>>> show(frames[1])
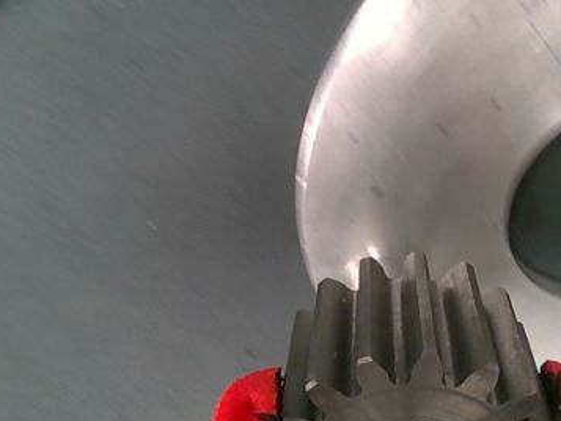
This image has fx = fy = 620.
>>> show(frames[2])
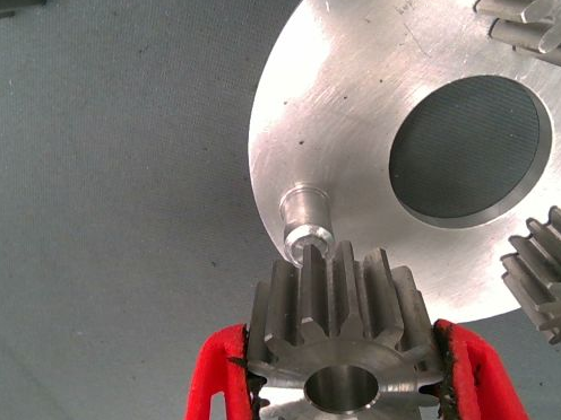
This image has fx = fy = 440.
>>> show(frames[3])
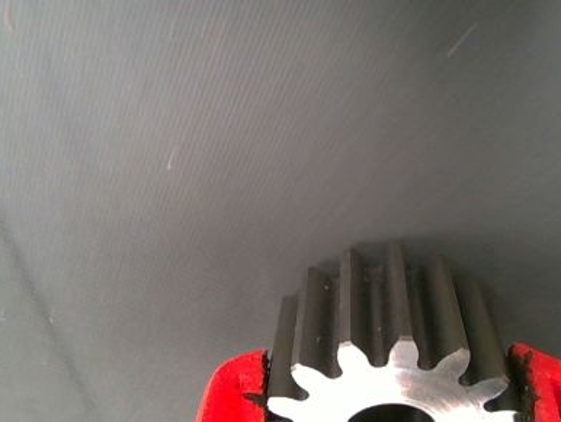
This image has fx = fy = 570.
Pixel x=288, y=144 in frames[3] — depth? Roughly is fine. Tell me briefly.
Pixel x=288, y=144 in frames[3] sits about 9 cm away.
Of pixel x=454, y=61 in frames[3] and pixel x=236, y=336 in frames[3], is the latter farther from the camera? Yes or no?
Yes
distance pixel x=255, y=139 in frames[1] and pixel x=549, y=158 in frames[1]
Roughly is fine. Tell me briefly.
6 cm or so.
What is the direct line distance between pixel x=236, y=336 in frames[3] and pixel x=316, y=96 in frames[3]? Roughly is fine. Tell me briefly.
Estimated: 5 cm.
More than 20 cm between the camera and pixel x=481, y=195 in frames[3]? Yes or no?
No
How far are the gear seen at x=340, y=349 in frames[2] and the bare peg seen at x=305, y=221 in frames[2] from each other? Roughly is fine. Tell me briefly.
The distance is about 5 cm.
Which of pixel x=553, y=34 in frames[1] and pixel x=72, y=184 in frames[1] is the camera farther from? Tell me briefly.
Pixel x=72, y=184 in frames[1] sits farther back.
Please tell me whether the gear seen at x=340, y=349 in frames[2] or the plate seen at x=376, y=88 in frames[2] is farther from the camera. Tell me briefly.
Probably the plate.
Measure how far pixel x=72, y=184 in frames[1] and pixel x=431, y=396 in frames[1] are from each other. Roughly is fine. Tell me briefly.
Close to 9 cm.
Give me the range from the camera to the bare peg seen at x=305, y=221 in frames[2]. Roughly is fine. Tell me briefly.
12 cm or so.
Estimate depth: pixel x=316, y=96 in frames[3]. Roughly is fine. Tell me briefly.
Close to 9 cm.
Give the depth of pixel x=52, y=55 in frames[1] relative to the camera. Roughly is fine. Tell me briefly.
12 cm or so.
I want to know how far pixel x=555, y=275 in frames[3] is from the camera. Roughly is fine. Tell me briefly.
The camera is 10 cm from pixel x=555, y=275 in frames[3].
